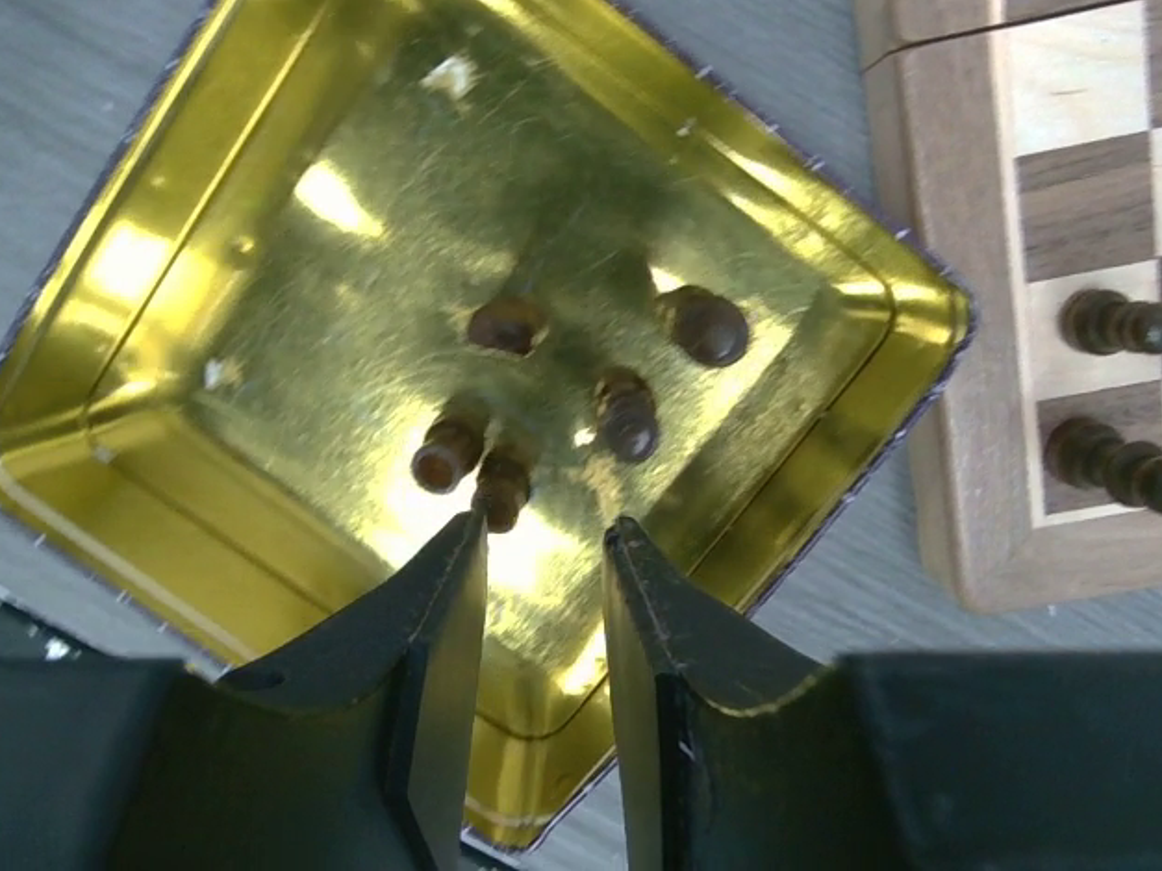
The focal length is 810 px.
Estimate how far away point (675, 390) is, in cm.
21.9
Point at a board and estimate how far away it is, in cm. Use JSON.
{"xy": [1112, 138], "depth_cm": 18.3}
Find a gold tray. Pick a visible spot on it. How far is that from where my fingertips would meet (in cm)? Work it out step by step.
Where the fingertips would meet: at (539, 533), depth: about 14.9 cm
Gold tray: at (410, 139), depth: about 20.9 cm
Forward = object depth - fingertip depth = 20.9 - 14.9 = 6.0 cm
Right of the fingertips: about -3.5 cm
Down from the fingertips: about -9.6 cm
Straight-line distance = sqrt(forward^2 + right^2 + down^2) = sqrt(6.0^2 + (-3.5)^2 + (-9.6)^2) = 11.8 cm
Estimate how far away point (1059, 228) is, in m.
0.188
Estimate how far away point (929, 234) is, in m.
0.190
